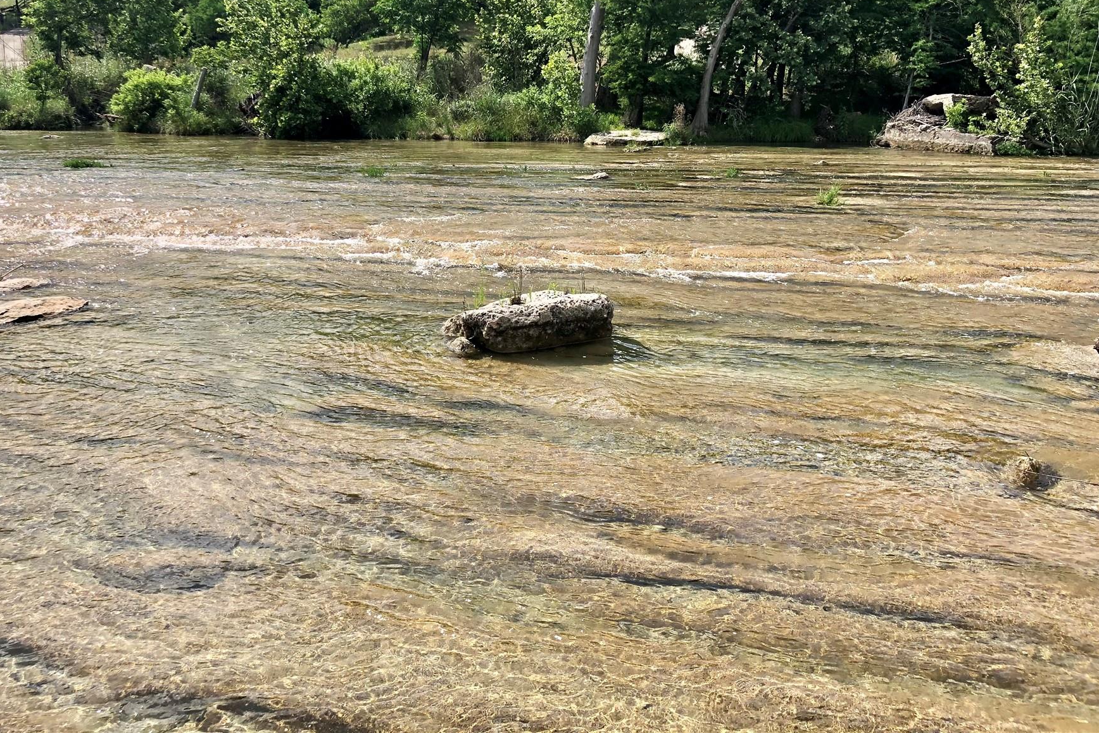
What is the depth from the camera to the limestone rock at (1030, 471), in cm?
431.4
